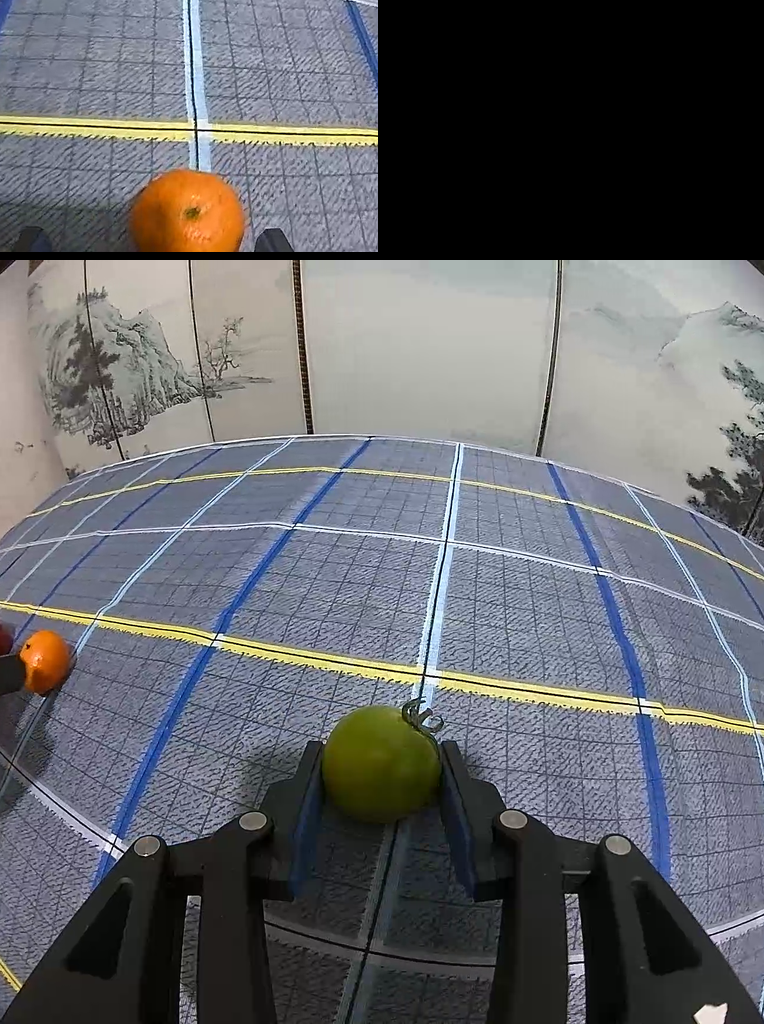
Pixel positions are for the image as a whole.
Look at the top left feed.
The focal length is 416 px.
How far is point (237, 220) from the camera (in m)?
0.13
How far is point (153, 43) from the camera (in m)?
0.20
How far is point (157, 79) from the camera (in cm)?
19.1
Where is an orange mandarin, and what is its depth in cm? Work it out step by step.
Position in the image: (188, 233)
Edge pixels: (129, 215), (244, 235)
Size in the image = sqrt((244 - 129)**2 + (235 - 215)**2) = 117 px
True size ~ 3.8 cm
Depth = focal length * true size / size in the image = 416 * 3.8 / 117 = 13.5 cm
